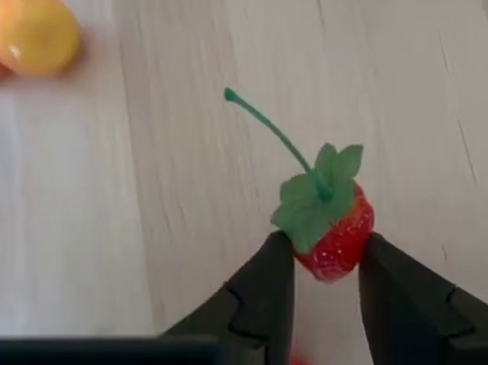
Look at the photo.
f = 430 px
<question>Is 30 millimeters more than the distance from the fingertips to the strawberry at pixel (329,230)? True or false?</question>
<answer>True.</answer>
